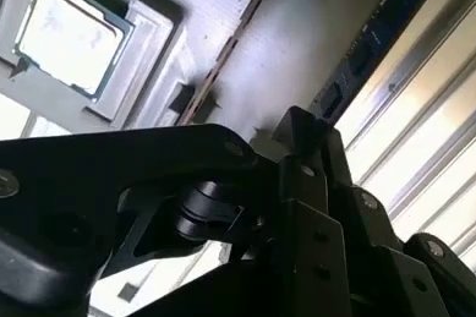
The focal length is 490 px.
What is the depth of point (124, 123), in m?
0.201
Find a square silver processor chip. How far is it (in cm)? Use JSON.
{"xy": [72, 37], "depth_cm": 18.2}
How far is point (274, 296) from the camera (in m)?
0.077
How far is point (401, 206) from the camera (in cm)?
22.7
